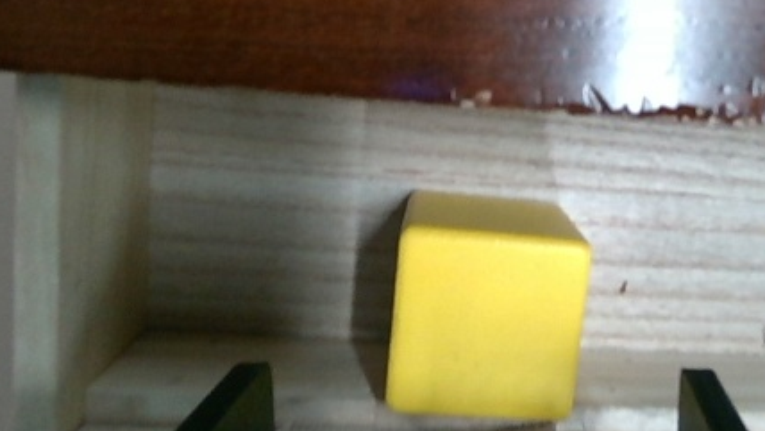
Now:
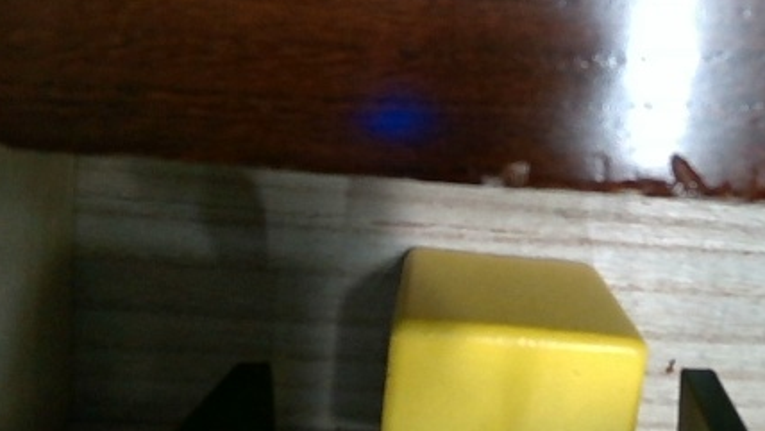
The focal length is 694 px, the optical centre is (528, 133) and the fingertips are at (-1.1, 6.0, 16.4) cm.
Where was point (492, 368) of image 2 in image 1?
[474, 264]
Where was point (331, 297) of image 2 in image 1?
[351, 231]
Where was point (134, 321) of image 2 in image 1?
[196, 249]
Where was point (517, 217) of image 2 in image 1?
[497, 165]
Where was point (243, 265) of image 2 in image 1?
[282, 205]
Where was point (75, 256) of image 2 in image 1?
[151, 197]
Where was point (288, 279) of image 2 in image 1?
[317, 216]
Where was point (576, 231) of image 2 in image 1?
[545, 177]
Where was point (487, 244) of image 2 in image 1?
[473, 187]
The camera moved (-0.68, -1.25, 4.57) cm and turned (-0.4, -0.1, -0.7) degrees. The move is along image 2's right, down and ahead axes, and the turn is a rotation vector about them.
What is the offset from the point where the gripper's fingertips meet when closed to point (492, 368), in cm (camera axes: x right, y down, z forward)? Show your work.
Match in image 1: (474, 264)
Lens distortion: small
Without the rotation = (474, 264) rotated by (0.4, 0.1, 0.7) degrees = (474, 258)
Parallax in y = 258 − 368 = -110 px
Pixels from centre = 258 − 133 = 125 px
Depth = (focal length × move down − pixels from centre × move ahead) / parallax = (694 × (-1.25) − 125 × 4.57) / (-110) = (-867.5 − 571.25) / (-110) = -1438.75 / (-110) = 13.1 cm
Right of the camera = (x − centre x) × depth / focal length = (492 − 528) × 13.1 / 694 = -0.7 cm
Down from the camera = (y − centre y) × depth / focal length = (368 − 133) × 13.1 / 694 = 4.4 cm
Offset = (right, down, depth) − fingertips = (-0.7, 4.4, 13.1) − (-1.1, 6.0, 16.4) = (0.4, -1.6, -3.3) cm
Between the fingers? no
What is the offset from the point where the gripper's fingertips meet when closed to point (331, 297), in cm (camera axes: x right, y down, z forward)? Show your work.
Match in image 1: (351, 231)
Lens distortion: small
Without the rotation = (351, 231) rotated by (0.4, 0.1, 0.7) degrees = (351, 224)
Parallax in y = 224 − 297 = -73 px
Pixels from centre = 224 − 133 = 91 px
Depth = (focal length × move down − pixels from centre × move ahead) / parallax = (694 × (-1.25) − 91 × 4.57) / (-73) = (-867.5 − 415.87) / (-73) = -1283.37 / (-73) = 17.6 cm
Right of the camera = (x − centre x) × depth / focal length = (331 − 528) × 17.6 / 694 = -5.0 cm
Down from the camera = (y − centre y) × depth / focal length = (297 − 133) × 17.6 / 694 = 4.2 cm
Offset = (right, down, depth) − fingertips = (-5.0, 4.2, 17.6) − (-1.1, 6.0, 16.4) = (-3.9, -1.8, 1.2) cm
Between the fingers? maybe
